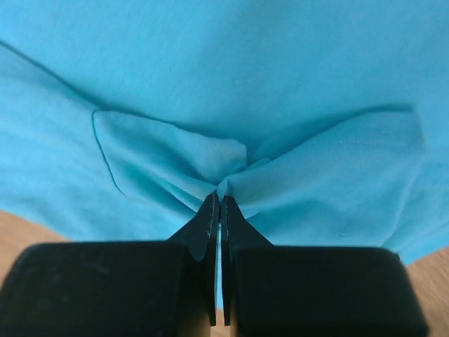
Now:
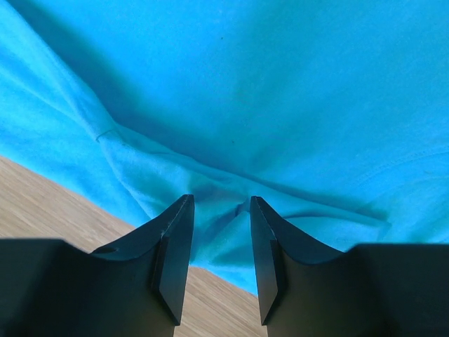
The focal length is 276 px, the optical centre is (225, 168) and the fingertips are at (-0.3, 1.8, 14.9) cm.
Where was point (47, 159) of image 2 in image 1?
[4, 193]
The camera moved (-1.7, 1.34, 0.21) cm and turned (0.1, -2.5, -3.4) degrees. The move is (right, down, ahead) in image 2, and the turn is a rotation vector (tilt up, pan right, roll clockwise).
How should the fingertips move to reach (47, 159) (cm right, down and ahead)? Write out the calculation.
Match in image 1: (4, 193)
Lens distortion: small
With the camera's turn undone = (4, 193) rotated by (-0.1, 2.5, 3.4) degrees = (22, 180)
Shift in x = 22 - 47 = -25 px
Pixels from centre = 22 - 225 = -203 px
Depth = (focal length * move right - pixels from centre * move ahead) / shift = (276 * (-1.7) - (-203) * 0.21) / (-25) = (-469.2 - (-42.63)) / (-25) = -426.57 / (-25) = 17.1 cm
Right of the camera = (x - centre x) * depth / focal length = (47 - 225) * 17.1 / 276 = -11.0 cm
Down from the camera = (y - centre y) * depth / focal length = (159 - 168) * 17.1 / 276 = -0.6 cm
From the fingertips = (right, down, depth) - fingertips = (-11.0, -0.6, 17.1) - (-0.3, 1.8, 14.9) = (-10.7, -2.4, 2.2) cm
Between the fingers? no
